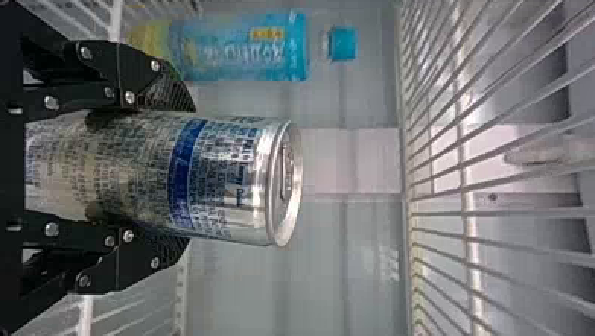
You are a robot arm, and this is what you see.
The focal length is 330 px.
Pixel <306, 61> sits 12.0 inches from the camera.
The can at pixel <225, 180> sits 4.6 inches from the camera.
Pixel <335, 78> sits 17.6 inches from the camera.
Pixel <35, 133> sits 5.5 inches from the camera.
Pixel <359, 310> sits 15.6 inches from the camera.
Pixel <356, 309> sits 15.7 inches from the camera.
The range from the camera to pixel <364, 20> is 17.6 inches.
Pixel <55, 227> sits 3.9 inches from the camera.
